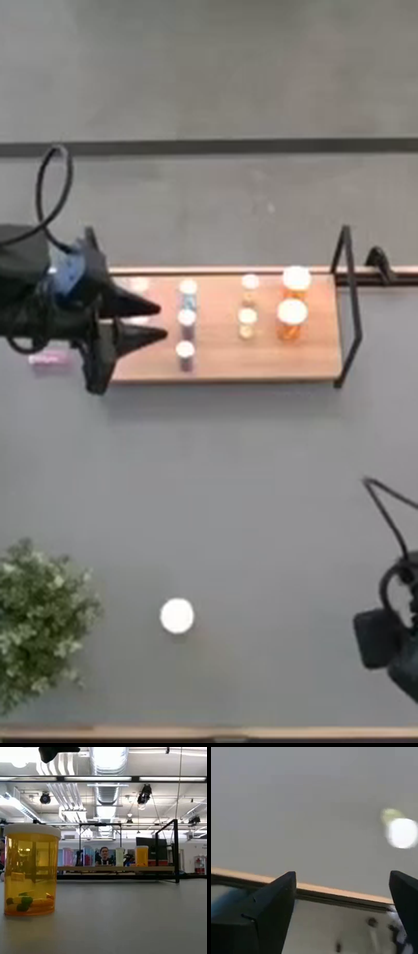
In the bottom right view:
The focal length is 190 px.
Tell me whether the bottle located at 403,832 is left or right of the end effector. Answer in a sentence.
The bottle located at 403,832 lies to the gripper's right.

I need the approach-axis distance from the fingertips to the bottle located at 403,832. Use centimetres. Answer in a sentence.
Measured along the approach axis, the fingertips are short of the bottle located at 403,832 by 6.0 cm.

